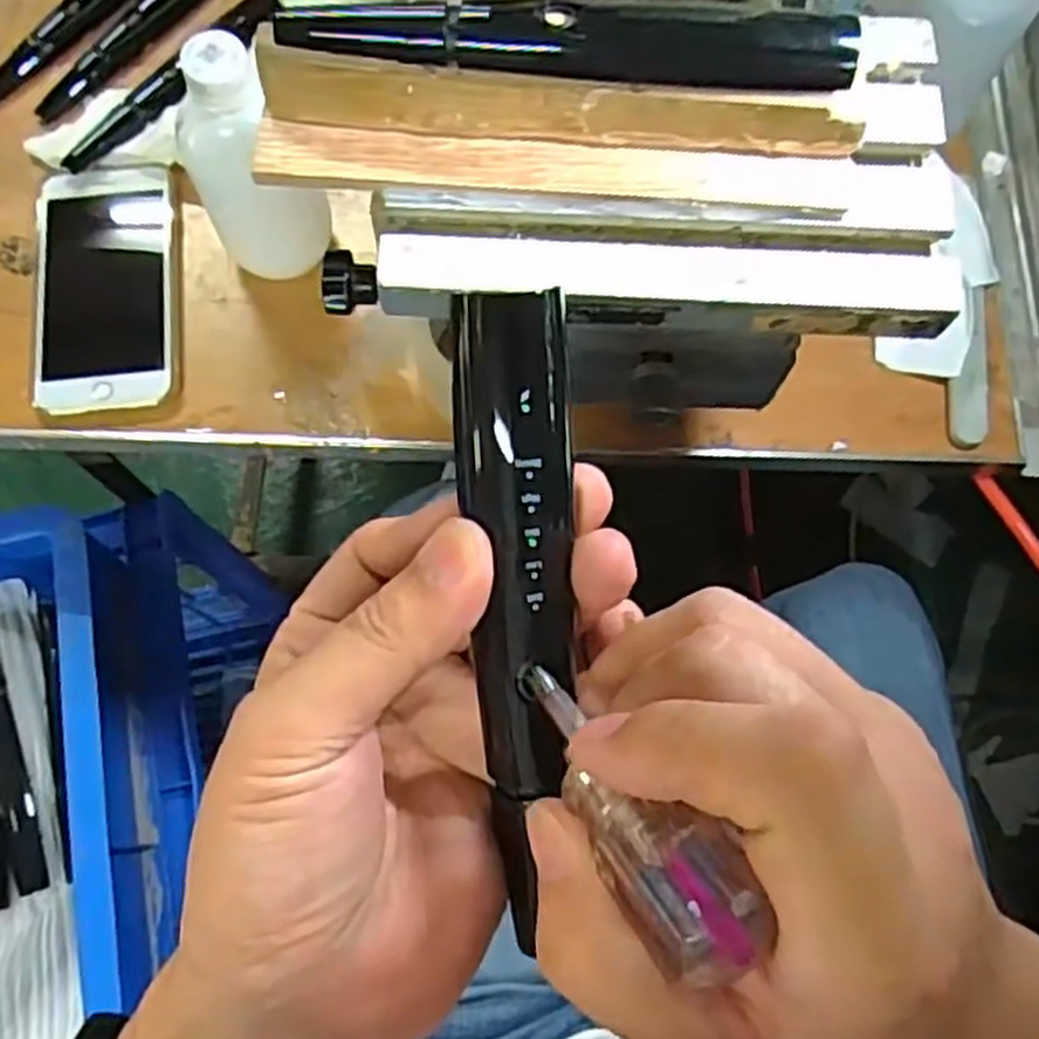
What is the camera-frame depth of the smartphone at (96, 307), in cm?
53.5
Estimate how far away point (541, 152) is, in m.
0.281
